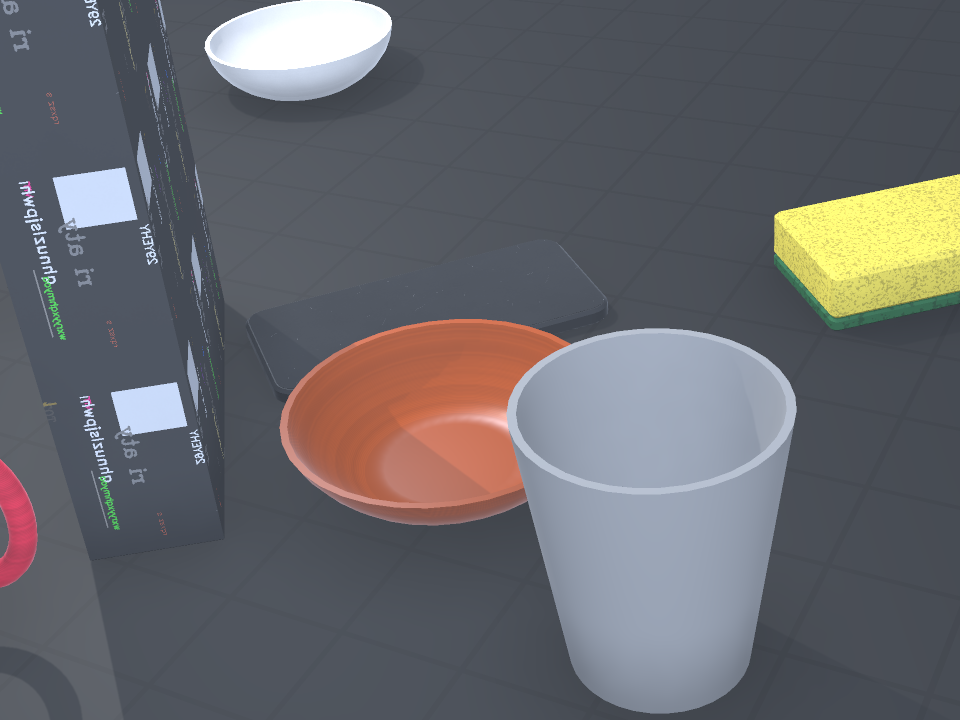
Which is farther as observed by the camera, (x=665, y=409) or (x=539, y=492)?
(x=665, y=409)

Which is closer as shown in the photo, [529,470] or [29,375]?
[529,470]

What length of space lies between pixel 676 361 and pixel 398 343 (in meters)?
0.179

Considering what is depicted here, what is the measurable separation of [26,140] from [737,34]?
0.594 meters

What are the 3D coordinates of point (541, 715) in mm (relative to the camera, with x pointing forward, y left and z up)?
(514, -20, -118)

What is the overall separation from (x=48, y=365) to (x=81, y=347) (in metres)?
0.014

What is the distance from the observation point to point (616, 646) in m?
0.493

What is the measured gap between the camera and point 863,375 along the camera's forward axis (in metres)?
0.661

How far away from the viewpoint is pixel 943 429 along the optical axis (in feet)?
2.048

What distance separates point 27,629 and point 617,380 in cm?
24.0

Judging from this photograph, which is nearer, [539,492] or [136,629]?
[539,492]

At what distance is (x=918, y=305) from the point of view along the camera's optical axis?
69.5 cm

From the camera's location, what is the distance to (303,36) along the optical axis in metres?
1.022

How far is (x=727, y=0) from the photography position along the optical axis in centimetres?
104.5

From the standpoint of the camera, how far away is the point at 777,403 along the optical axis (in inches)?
19.14

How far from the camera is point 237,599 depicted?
577 mm

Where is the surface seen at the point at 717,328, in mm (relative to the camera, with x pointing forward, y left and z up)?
(703, -108, 14)

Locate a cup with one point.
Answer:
[664,550]
